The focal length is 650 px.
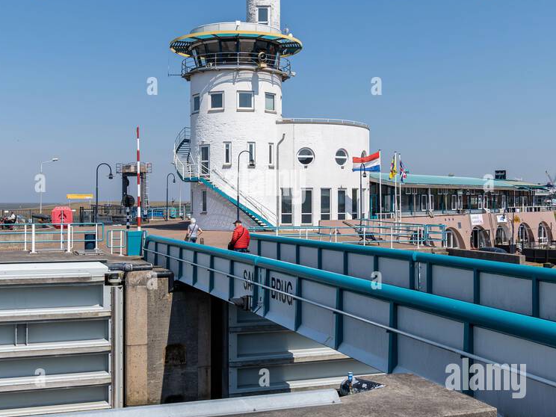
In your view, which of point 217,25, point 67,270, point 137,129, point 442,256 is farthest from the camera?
point 217,25

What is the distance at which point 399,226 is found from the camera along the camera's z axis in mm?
34278

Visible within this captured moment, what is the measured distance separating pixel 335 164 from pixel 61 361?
2787 centimetres

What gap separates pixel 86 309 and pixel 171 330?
275 centimetres

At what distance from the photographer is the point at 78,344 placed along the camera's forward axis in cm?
1866

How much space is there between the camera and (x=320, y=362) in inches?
848

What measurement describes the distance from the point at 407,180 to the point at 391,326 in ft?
183

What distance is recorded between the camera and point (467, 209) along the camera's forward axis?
250ft

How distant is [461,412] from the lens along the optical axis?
7381 mm

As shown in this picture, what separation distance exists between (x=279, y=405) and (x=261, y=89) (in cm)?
3599

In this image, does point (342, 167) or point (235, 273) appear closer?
point (235, 273)

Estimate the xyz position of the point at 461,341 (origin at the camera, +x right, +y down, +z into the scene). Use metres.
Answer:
(2.20, 1.59, 7.79)

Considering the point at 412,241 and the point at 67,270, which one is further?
the point at 412,241

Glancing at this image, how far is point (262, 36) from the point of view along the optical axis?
4180 centimetres

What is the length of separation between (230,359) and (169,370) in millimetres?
1925

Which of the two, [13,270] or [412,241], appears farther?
[412,241]

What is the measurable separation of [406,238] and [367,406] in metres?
25.2

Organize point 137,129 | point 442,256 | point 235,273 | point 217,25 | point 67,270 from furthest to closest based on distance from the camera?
1. point 217,25
2. point 137,129
3. point 67,270
4. point 235,273
5. point 442,256

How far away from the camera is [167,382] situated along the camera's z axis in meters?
19.9

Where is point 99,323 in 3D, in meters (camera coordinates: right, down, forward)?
(-5.35, 3.46, 19.28)

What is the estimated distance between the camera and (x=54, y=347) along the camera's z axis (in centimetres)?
1841

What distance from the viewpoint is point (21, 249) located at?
99.2ft

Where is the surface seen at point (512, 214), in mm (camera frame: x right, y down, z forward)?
(25865, 626, 72087)
